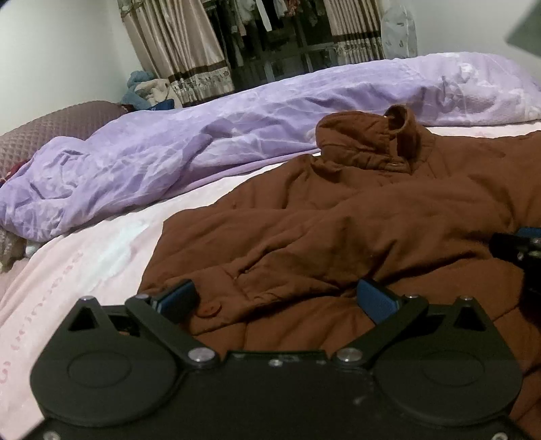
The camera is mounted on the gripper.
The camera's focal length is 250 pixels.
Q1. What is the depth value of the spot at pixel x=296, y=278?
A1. 13.7 cm

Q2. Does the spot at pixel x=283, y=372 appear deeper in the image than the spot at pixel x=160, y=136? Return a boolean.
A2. false

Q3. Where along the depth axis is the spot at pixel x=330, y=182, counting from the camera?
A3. 23.8 cm

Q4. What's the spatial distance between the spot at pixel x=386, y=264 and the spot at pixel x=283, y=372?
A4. 10.2 cm

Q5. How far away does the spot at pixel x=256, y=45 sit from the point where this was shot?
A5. 260.4 cm

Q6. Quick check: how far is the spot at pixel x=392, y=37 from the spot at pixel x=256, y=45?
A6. 169.4 cm

